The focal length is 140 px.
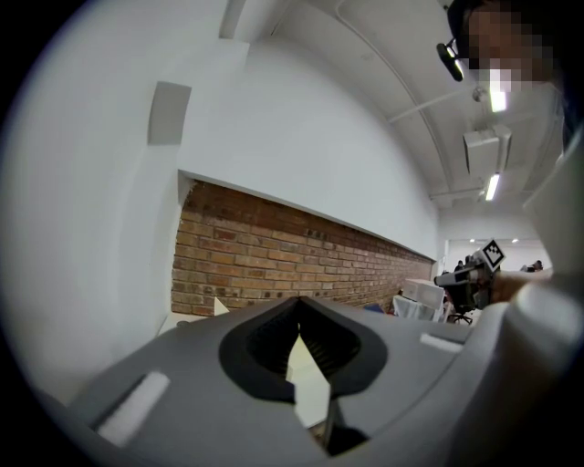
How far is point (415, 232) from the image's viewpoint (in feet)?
5.18

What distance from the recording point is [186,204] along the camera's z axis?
556 mm

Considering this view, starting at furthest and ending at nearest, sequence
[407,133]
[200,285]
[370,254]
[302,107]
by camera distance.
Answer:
1. [407,133]
2. [370,254]
3. [302,107]
4. [200,285]

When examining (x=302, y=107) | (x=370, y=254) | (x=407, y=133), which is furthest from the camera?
(x=407, y=133)

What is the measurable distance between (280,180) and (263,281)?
1.798 ft

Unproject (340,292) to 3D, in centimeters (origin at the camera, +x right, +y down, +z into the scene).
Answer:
(37.4, 49.2, 102.3)

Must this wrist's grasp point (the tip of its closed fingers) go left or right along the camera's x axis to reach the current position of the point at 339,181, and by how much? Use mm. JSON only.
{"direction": "right", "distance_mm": 279}

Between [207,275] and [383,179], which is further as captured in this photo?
[383,179]

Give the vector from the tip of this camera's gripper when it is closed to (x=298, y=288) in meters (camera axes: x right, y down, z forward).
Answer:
(0.020, 0.314, 0.730)

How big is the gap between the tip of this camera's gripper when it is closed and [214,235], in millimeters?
652

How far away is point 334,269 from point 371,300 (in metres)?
0.74

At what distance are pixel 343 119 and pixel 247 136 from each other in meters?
0.81

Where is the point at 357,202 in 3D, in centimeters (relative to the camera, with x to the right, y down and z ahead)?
(43.7, -20.7, 89.6)

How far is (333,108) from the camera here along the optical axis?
2.702 ft

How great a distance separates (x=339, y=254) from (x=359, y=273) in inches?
13.27

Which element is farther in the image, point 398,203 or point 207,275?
point 398,203

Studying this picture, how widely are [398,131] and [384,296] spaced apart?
7.652 ft

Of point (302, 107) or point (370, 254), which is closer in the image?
point (302, 107)

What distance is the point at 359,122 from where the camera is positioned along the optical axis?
97.4 centimetres

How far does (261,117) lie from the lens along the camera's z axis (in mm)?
572

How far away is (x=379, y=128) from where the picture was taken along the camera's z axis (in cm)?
117.0

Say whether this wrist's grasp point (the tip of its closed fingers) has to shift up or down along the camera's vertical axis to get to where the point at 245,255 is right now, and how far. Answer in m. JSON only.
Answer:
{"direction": "down", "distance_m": 0.075}

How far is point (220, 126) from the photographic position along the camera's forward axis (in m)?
0.48

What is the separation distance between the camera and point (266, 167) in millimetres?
594

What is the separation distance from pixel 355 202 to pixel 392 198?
0.67m

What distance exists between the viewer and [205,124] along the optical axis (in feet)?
1.47

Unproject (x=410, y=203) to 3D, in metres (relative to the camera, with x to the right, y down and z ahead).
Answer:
(1.533, -0.370, 1.482)
